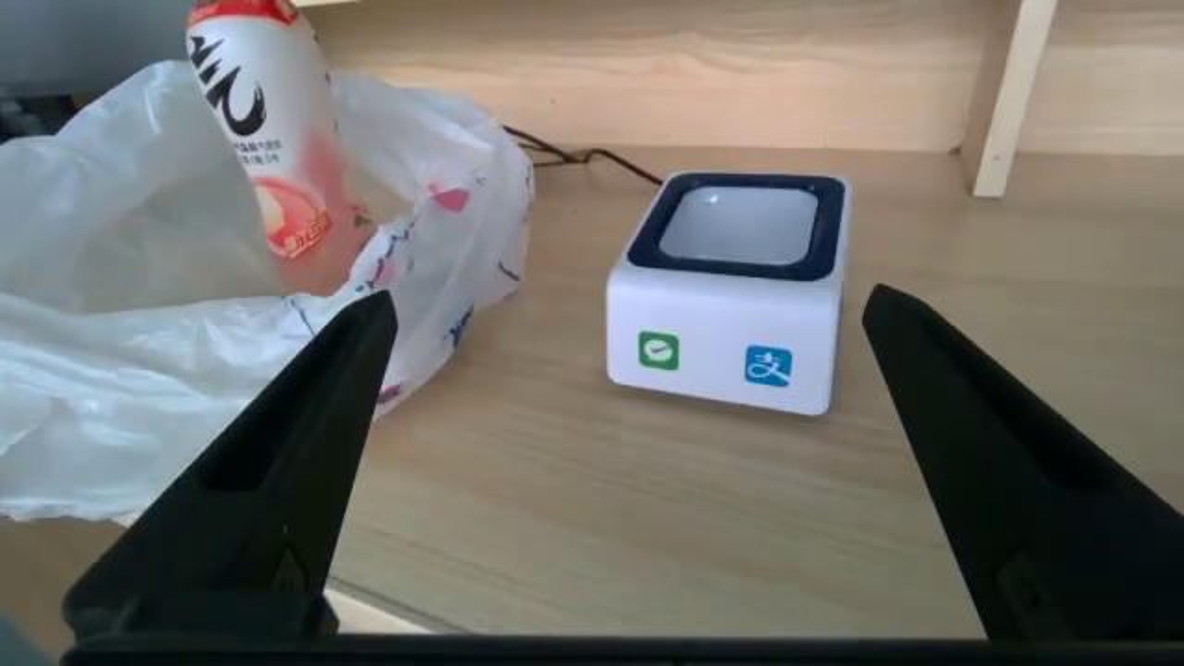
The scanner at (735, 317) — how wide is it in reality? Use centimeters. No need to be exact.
9
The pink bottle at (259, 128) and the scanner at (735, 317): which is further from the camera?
pink bottle
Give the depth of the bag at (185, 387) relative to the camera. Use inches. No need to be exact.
9
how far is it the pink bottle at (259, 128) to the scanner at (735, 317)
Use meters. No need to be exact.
0.27
